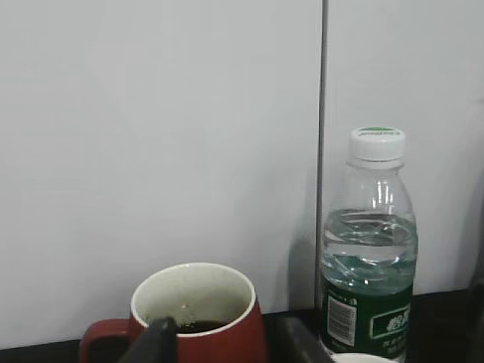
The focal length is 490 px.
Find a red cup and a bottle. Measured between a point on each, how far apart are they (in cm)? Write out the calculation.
Red cup: at (224, 358), depth ≈ 26.4 cm
Bottle: at (369, 233), depth ≈ 29.0 cm
Offset across the image ≈ 10.9 cm
Depth offset = 29.0 − 26.4 = 2.6 cm
Distance = √(offset across the image² + depth offset²) = √(10.9² + 2.6²) = 11.2 cm
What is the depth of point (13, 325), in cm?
39.1
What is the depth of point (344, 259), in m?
0.299
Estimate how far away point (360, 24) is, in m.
0.323
